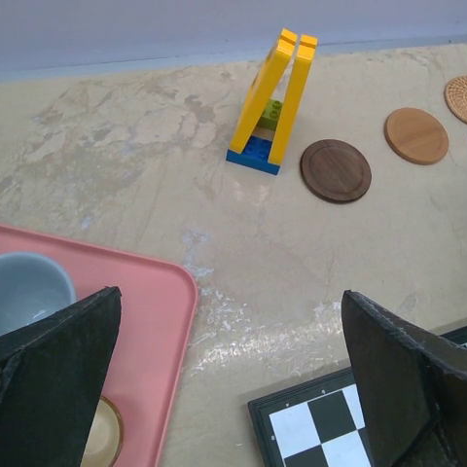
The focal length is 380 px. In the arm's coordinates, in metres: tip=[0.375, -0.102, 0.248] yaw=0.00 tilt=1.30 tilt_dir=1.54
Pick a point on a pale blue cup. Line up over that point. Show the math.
Pale blue cup: at (15, 289)
Spot straight below the gripper: (211, 370)
Gap right in the picture ≈ -0.160 m
Gap up in the picture ≈ 0.050 m
Picture right, in the arm's axes = (cos(yaw), sin(yaw)) = (cos(0.00), sin(0.00)) = (1.000, 0.000)
Picture up, in the arm's axes = (-sin(yaw), cos(yaw)) = (0.000, 1.000)
Move = gap right * picture right + gap up * picture up = -0.160 * (1.000, 0.000) + 0.050 * (0.000, 1.000) = (-0.160, 0.050) m
Goal = tip + move = (0.375, -0.102) + (-0.160, 0.050) = (0.215, -0.052) m
Distance to move = sqrt((-0.160)^2 + 0.050^2) = 0.168 m
Lined up already (within 0.02 m)? 0.168 >= 0.02, so no
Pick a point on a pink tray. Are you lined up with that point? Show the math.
Pink tray: at (160, 291)
Spot straight below the gripper: (211, 370)
Gap right in the picture ≈ -0.054 m
Gap up in the picture ≈ 0.073 m
Picture right, in the arm's axes = (cos(yaw), sin(yaw)) = (cos(0.00), sin(0.00)) = (1.000, 0.000)
Picture up, in the arm's axes = (-sin(yaw), cos(yaw)) = (0.000, 1.000)
Move = gap right * picture right + gap up * picture up = -0.054 * (1.000, 0.000) + 0.073 * (0.000, 1.000) = (-0.054, 0.073) m
Goal = tip + move = (0.375, -0.102) + (-0.054, 0.073) = (0.321, -0.029) m
Distance to move = sqrt((-0.054)^2 + 0.073^2) = 0.091 m
Lined up (within 0.02 m)? 0.091 >= 0.02, so no
